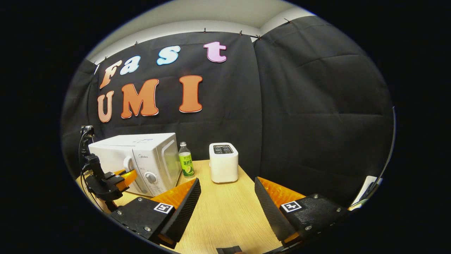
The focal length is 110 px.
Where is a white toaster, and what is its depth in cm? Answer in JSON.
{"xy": [223, 162], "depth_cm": 44.7}
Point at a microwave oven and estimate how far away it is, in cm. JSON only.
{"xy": [141, 158], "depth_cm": 26.9}
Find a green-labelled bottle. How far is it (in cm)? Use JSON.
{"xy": [185, 160], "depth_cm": 50.1}
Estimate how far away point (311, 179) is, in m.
0.490
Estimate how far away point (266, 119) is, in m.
0.849
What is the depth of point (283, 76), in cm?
65.4
